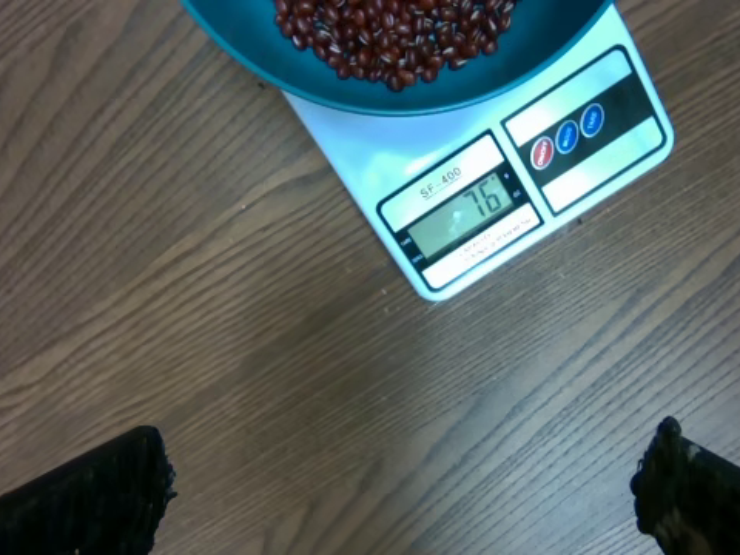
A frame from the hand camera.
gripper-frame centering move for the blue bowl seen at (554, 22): right: 54 mm, up: 77 mm
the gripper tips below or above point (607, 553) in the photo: above
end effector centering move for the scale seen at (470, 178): right: 29 mm, up: 8 mm
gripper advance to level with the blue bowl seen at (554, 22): 141 mm
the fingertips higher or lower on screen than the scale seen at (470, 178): lower
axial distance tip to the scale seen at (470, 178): 174 mm
